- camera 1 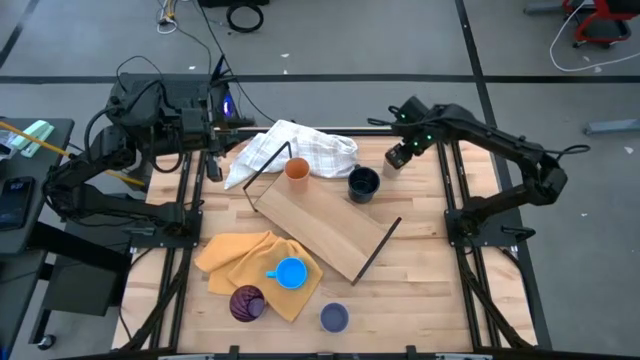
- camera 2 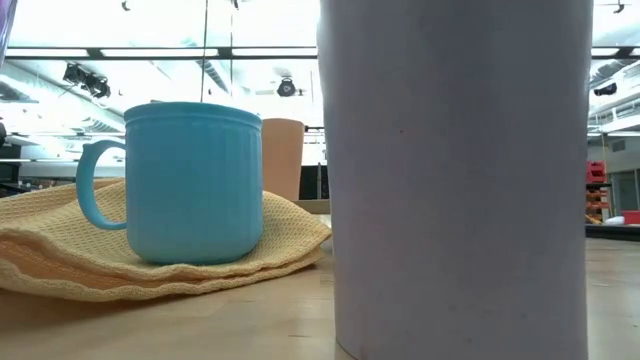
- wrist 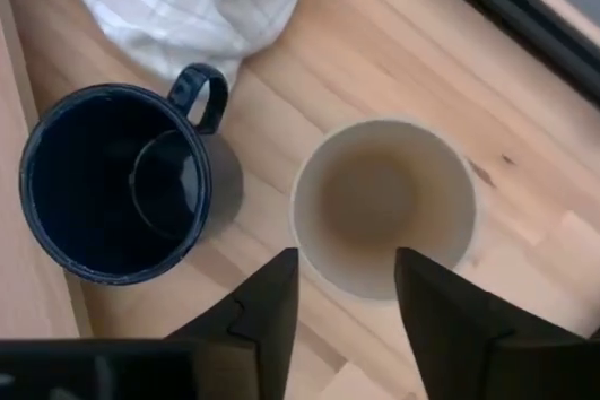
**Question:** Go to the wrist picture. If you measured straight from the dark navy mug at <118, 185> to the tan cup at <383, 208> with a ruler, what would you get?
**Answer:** Approximately 0.186 meters.

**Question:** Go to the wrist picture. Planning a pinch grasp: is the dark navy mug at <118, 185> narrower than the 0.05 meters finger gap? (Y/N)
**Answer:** N.

